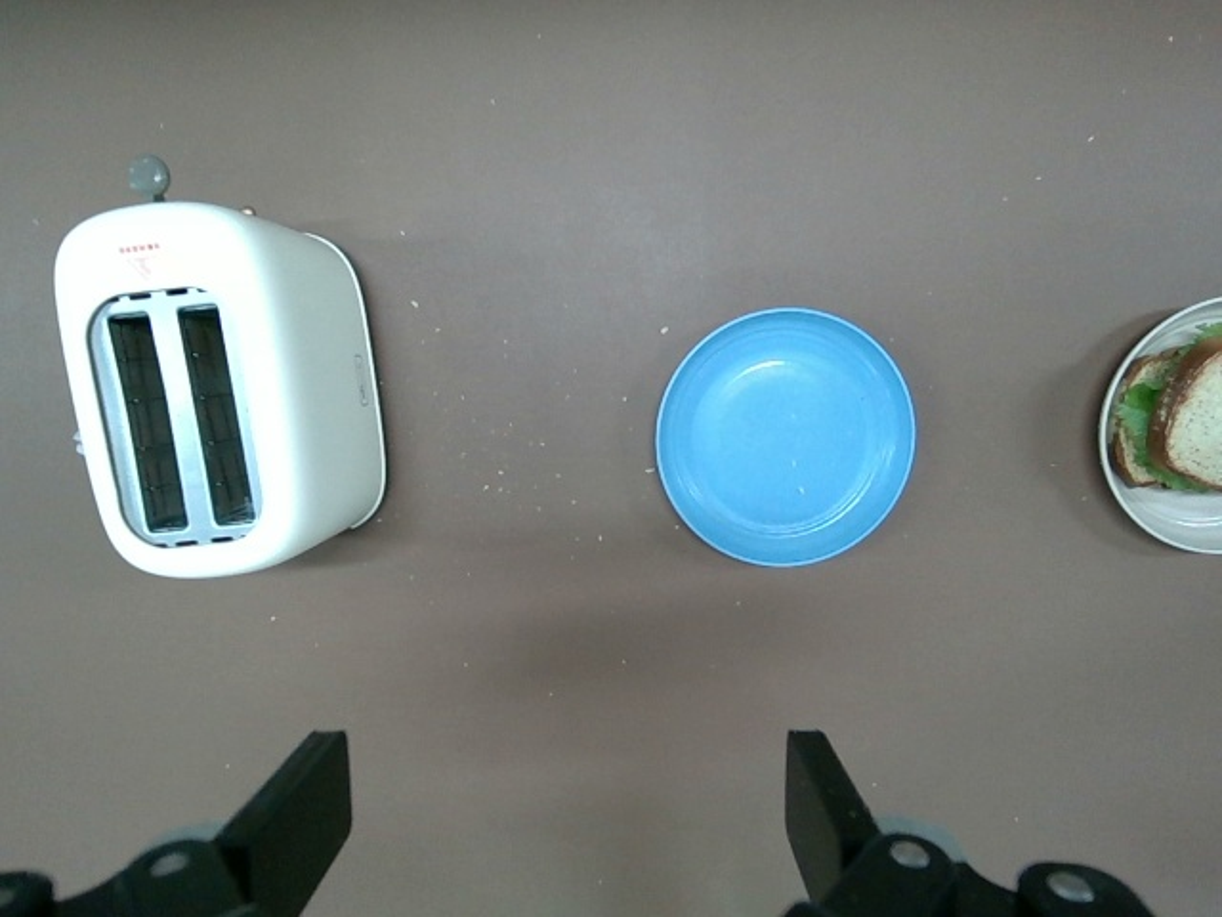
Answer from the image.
Would it be wrong to say the white toaster is in the left half of the picture? no
In an upside-down mirrored copy of this picture, flipped only top to bottom, which half holds the white toaster: right or left? left
